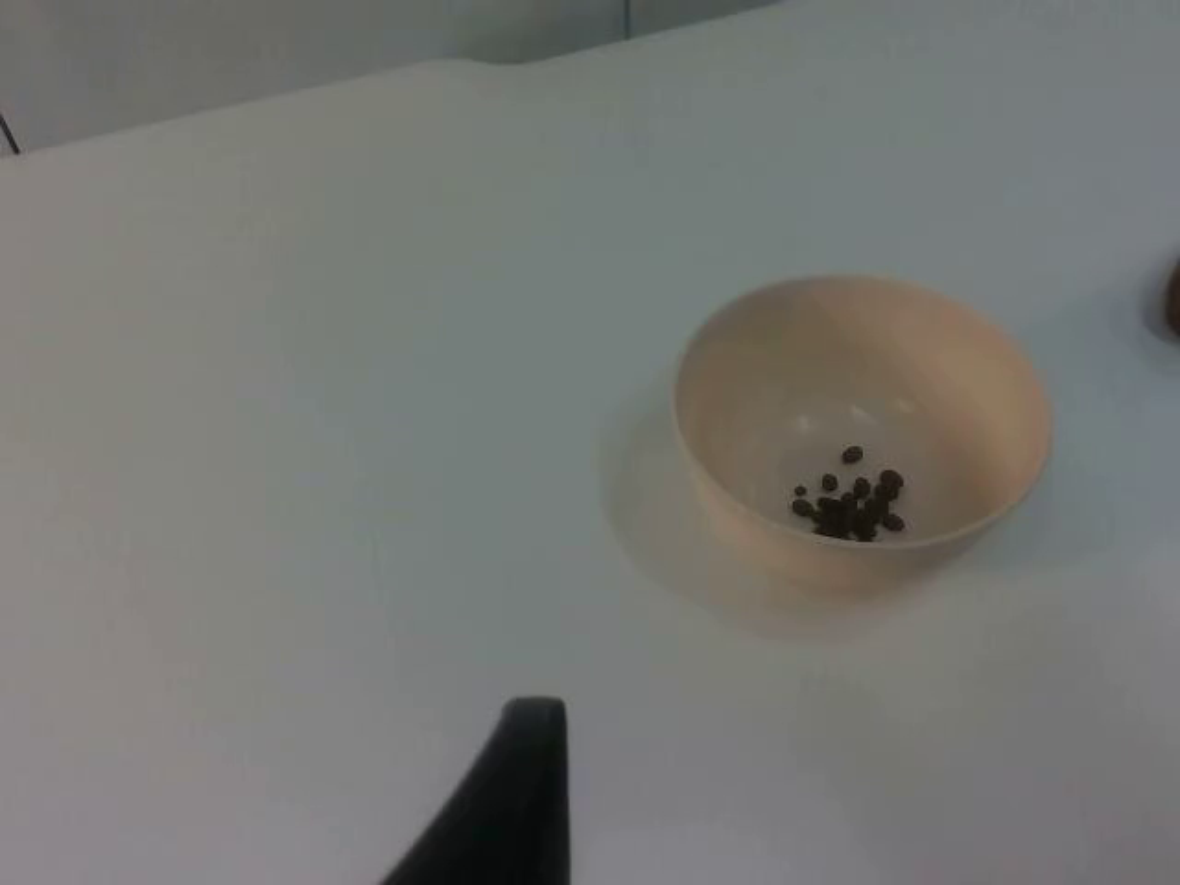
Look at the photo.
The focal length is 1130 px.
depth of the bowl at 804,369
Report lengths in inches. 19.7
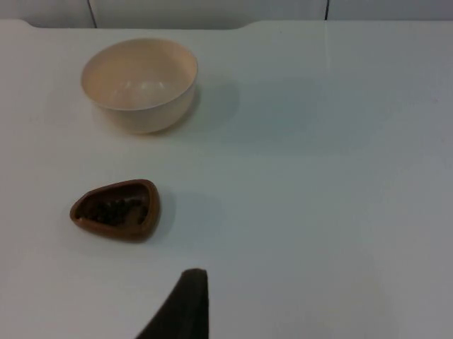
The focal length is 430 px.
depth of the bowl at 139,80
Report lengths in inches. 23.9
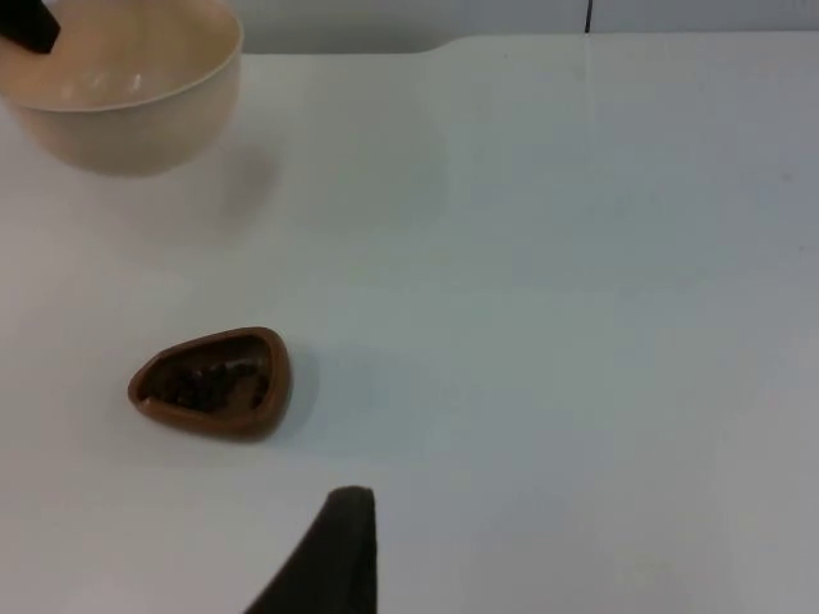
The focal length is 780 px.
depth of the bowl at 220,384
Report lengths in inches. 18.7
